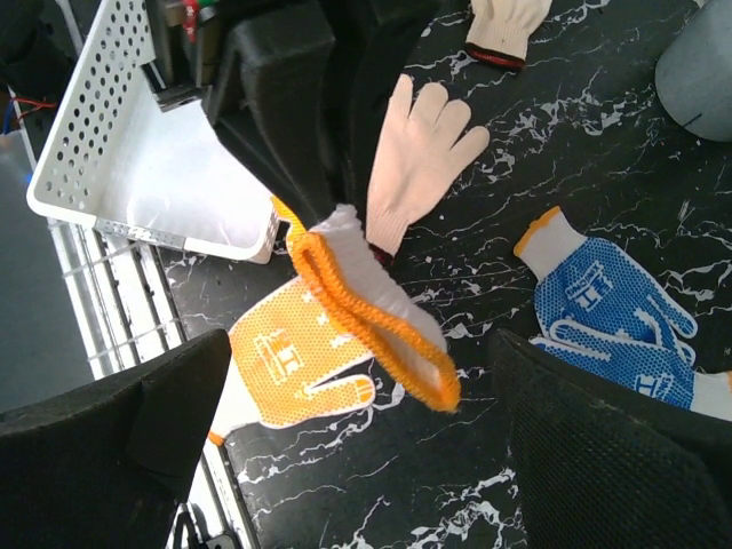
Along the camera's viewing axis, the spot at <695, 337> is 0.465 m out.
Looking at the spot at <141, 455> and the spot at <631, 196>, what sits nearer the lens is the spot at <141, 455>.
From the viewpoint of this photo, the spot at <418, 220> is 0.478 m away.
Looking through the camera, the spot at <28, 100> is about 0.472 m away.
The spot at <121, 511> and the spot at <602, 146> sit about 0.558 m from each other.
Depth-wise, the spot at <602, 146> exceeds the spot at <121, 511> by 0.420 m.
As the crow flies, the spot at <418, 220> to the spot at <631, 196> is 0.242 m.
